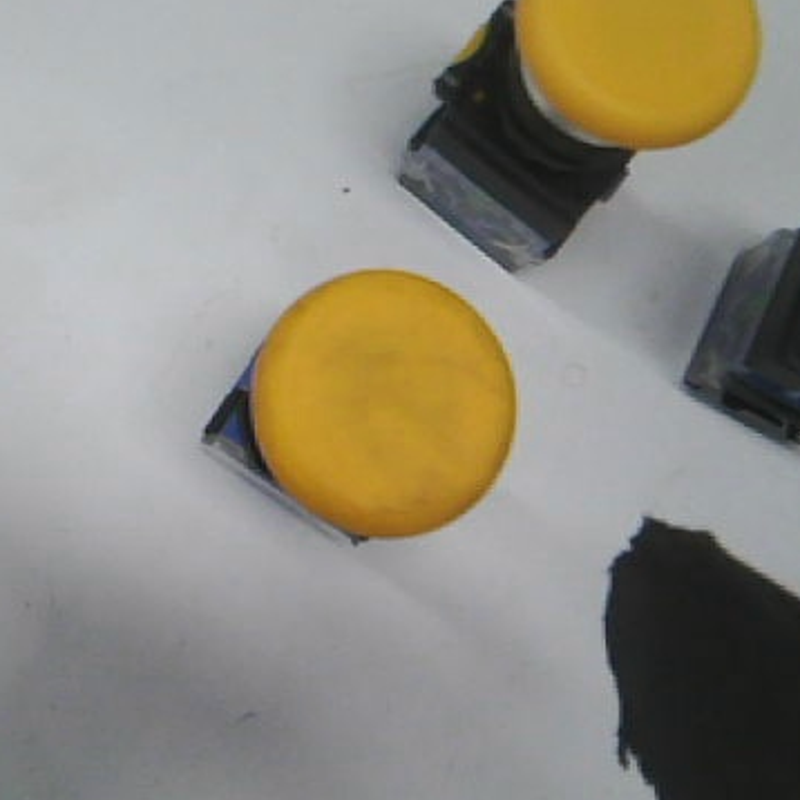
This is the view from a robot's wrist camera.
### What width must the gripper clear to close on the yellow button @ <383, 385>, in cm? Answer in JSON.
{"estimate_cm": 3.7}

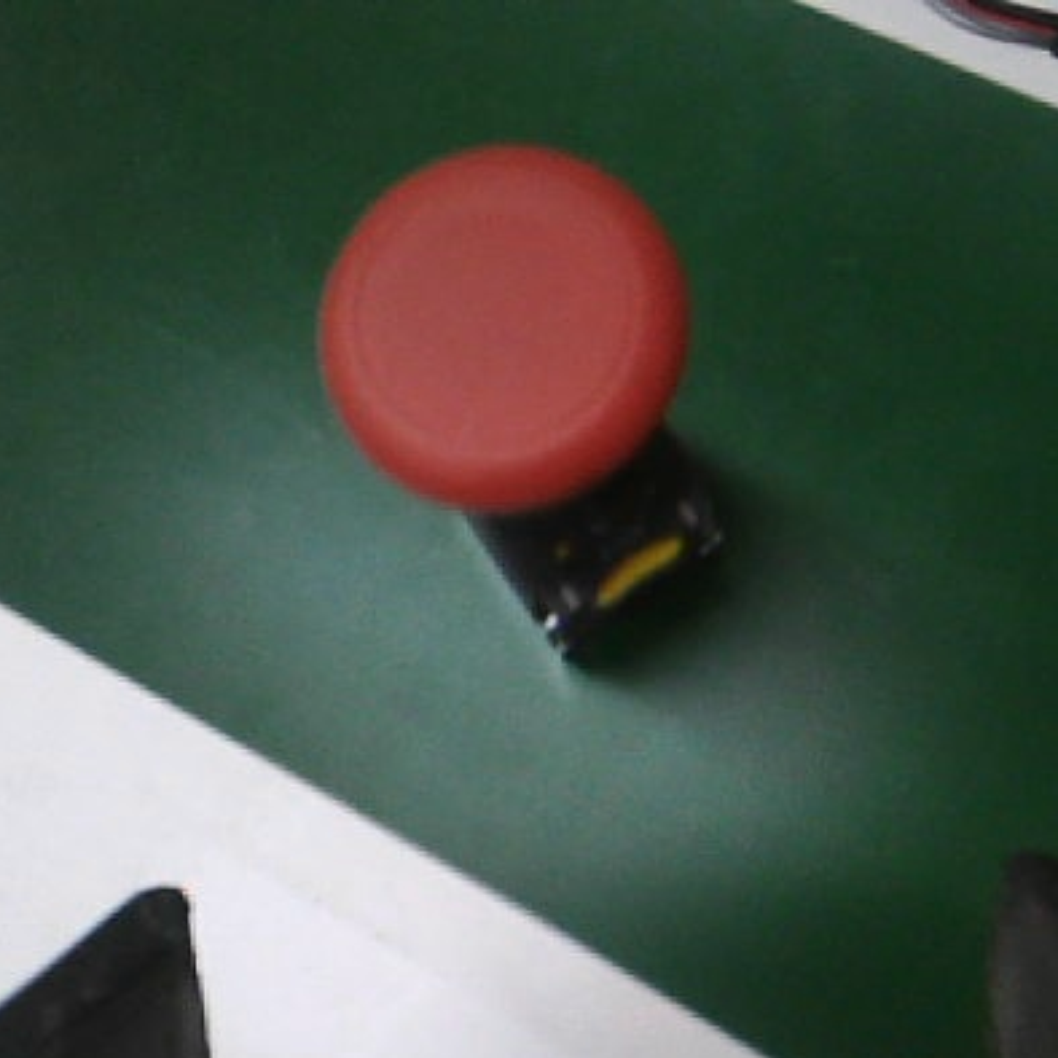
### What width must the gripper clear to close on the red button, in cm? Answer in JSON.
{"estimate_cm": 3.7}

